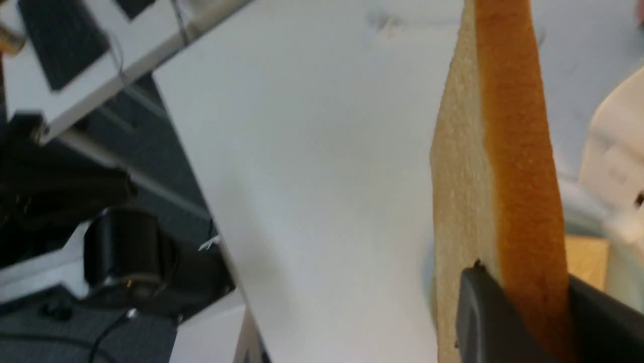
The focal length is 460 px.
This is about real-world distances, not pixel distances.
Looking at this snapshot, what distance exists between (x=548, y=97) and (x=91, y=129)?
2.314 m

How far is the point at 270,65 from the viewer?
0.724 metres

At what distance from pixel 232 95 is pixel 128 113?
68.49 inches

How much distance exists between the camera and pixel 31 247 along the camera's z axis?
489 millimetres

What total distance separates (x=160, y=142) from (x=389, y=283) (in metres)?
1.801

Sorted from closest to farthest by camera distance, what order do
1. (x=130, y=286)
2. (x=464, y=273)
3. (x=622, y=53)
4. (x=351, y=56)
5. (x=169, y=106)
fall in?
(x=464, y=273), (x=130, y=286), (x=622, y=53), (x=351, y=56), (x=169, y=106)

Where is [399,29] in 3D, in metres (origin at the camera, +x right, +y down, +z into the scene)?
(0.096, -0.228, 0.653)

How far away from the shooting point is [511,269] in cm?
9.3

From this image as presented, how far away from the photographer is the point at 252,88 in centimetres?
71.8

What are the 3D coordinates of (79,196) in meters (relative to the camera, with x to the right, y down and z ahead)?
(-0.182, 0.005, 0.330)

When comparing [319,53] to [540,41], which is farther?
[319,53]

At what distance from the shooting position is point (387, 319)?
47.7cm

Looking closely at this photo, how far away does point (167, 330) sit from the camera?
4.280 feet

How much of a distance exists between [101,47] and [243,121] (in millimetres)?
494

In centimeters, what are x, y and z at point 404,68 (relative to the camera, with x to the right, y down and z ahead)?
(9.9, -16.4, 61.8)

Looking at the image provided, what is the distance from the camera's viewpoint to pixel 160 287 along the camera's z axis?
478mm

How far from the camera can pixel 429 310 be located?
46.5cm

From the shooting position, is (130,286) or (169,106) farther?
(169,106)

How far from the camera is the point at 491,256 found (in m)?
0.102

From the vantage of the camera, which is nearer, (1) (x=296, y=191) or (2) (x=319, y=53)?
(1) (x=296, y=191)

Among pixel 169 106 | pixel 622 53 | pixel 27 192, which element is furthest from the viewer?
pixel 169 106

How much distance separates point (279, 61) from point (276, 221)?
0.276 m

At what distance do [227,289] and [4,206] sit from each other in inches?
12.19
